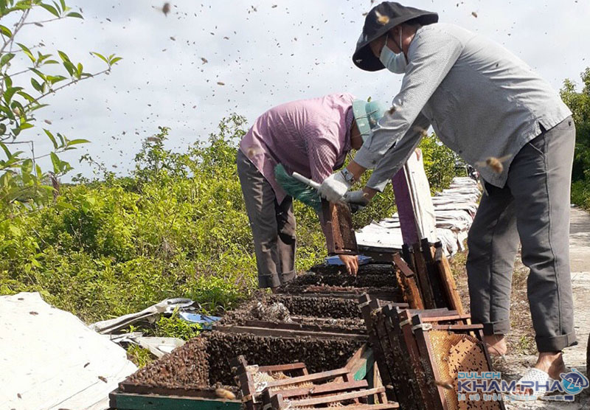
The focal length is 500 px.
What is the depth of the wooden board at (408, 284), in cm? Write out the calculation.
Edge pixels: (398, 253), (415, 309)
Actual span ≈ 33.6 cm
Apparent span = √((415 − 398)² + (309 − 253)²) = 59 px
Depth = focal length × actual span / apparent span = 500 × 33.6 / 59 = 284.7 cm
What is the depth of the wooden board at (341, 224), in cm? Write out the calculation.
Edge pixels: (325, 199), (335, 255)
Actual span ≈ 37.9 cm
Apparent span = √((335 − 325)² + (255 − 199)²) = 57 px
Depth = focal length × actual span / apparent span = 500 × 37.9 / 57 = 332.5 cm
